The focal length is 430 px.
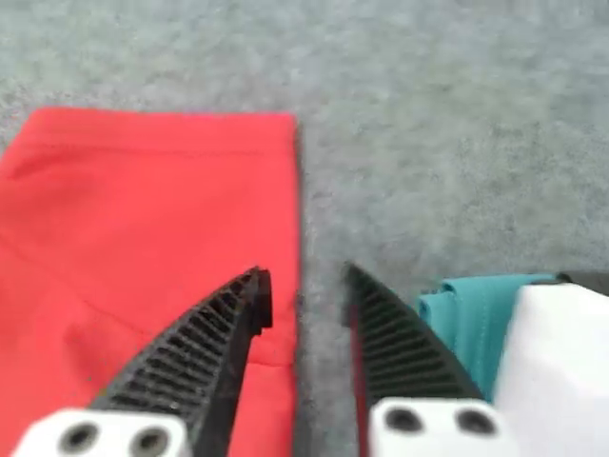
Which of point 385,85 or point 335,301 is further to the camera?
point 385,85

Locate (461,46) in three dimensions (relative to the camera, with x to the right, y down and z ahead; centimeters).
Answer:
(7.4, -8.0, 19.7)

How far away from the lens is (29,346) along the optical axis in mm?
153

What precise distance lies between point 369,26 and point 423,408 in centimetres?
17.1

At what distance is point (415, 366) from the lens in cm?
9.0

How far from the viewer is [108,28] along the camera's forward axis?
0.19 meters

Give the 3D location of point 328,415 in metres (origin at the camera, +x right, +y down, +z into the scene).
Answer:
(0.011, 0.071, 0.160)

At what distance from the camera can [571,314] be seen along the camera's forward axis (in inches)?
5.09

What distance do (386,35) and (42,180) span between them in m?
0.16

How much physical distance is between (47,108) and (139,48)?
0.149 ft

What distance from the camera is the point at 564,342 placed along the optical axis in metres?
0.13

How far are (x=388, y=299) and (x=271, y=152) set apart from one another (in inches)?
3.47

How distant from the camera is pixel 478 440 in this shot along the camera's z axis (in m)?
0.07

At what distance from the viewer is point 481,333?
158mm

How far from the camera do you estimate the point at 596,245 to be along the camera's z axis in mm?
182

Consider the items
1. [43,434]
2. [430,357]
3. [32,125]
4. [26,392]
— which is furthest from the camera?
[32,125]

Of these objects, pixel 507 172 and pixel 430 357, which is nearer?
pixel 430 357

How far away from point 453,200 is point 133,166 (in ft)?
0.43

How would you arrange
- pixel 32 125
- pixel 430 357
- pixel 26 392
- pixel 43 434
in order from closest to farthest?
pixel 43 434 → pixel 430 357 → pixel 26 392 → pixel 32 125

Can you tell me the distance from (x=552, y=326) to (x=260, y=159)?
118 millimetres

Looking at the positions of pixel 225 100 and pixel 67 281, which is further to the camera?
pixel 225 100

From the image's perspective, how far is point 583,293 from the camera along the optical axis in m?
0.13

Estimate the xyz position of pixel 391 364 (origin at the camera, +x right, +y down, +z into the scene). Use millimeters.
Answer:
(20, 30, 93)
